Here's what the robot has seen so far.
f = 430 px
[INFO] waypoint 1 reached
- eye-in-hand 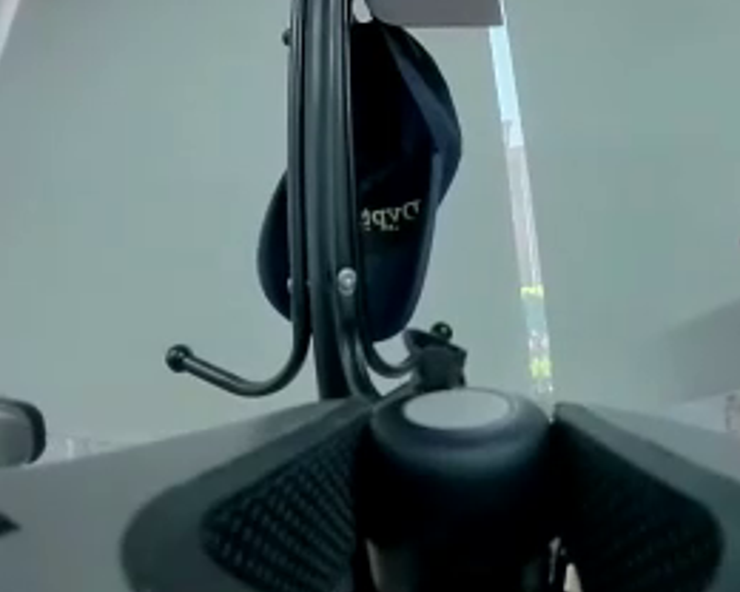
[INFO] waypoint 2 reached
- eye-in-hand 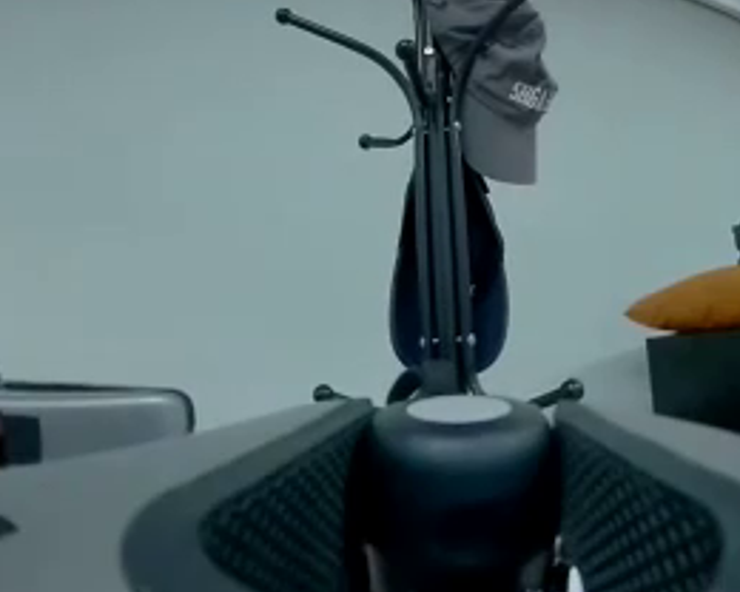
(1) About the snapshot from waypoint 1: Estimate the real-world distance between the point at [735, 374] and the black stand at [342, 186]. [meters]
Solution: around 0.967m
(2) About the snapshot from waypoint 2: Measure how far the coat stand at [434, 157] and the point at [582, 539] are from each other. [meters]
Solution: around 0.436m
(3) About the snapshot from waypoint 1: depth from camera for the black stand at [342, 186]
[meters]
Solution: around 0.271m
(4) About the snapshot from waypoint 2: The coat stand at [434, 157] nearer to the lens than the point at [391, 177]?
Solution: yes
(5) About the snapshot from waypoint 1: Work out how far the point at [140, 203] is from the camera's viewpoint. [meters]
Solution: around 1.053m
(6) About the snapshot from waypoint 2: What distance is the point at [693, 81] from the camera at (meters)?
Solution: around 1.281m
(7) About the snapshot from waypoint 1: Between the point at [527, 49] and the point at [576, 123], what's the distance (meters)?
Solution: around 0.215m
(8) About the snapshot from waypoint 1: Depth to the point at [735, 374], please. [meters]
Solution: around 0.743m
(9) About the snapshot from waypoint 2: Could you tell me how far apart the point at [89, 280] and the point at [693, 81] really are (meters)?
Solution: around 2.161m
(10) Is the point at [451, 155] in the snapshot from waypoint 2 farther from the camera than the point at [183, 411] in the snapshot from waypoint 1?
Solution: no
